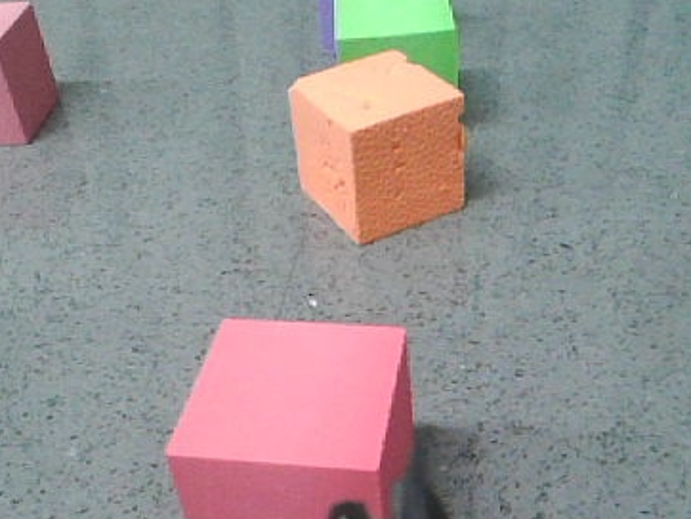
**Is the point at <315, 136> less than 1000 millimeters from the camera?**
Yes.

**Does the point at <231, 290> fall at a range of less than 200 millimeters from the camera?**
No.

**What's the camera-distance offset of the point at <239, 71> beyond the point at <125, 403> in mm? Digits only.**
237

